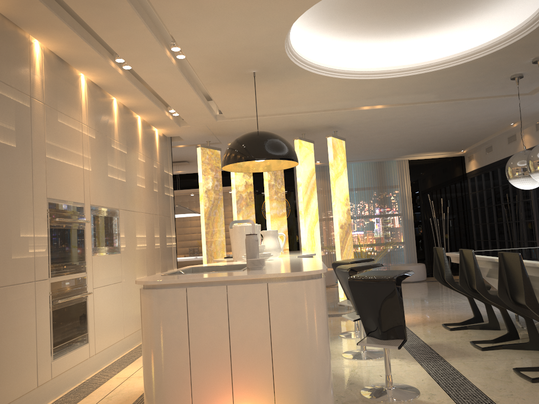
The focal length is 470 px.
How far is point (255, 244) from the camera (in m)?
2.891
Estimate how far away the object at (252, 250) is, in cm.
282.0
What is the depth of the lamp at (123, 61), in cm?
410.2
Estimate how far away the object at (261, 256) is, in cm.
387.4
